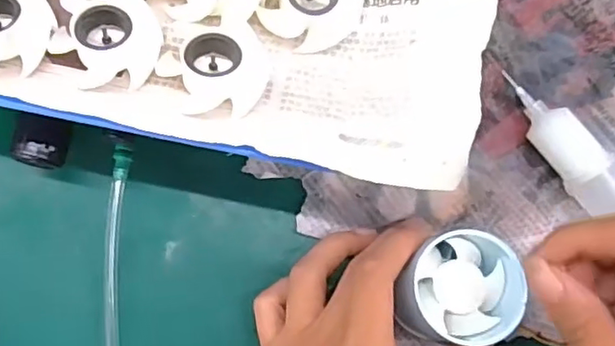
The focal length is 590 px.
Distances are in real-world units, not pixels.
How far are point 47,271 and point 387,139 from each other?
0.191 meters

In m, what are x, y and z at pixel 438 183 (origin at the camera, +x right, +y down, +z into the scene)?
(0.048, 0.004, 0.231)

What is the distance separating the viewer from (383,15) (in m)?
0.255

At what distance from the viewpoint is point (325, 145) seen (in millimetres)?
233

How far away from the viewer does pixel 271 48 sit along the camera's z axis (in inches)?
9.88

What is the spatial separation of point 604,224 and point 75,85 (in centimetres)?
21.2

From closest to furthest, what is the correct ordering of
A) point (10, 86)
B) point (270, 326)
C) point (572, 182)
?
point (10, 86) → point (270, 326) → point (572, 182)

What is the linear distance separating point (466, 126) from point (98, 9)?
15.1cm

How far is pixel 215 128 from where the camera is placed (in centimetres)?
22.7

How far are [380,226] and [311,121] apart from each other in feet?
0.350

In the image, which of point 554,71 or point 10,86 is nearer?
point 10,86

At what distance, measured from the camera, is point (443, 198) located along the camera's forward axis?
330 mm

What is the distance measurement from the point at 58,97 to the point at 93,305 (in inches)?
4.88

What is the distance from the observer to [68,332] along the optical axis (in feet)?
0.963

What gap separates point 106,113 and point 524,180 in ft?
0.757

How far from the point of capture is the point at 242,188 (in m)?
0.321

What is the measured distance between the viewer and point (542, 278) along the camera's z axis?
0.252 metres

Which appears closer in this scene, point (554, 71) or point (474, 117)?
point (474, 117)

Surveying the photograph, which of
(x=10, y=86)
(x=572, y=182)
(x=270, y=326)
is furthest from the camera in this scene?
(x=572, y=182)

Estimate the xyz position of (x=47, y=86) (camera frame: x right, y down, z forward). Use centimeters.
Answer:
(-10.5, -3.5, 22.6)

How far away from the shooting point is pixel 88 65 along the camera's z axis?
231mm

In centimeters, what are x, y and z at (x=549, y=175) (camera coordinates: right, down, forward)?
(13.1, 0.1, 34.2)

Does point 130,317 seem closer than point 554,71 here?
Yes
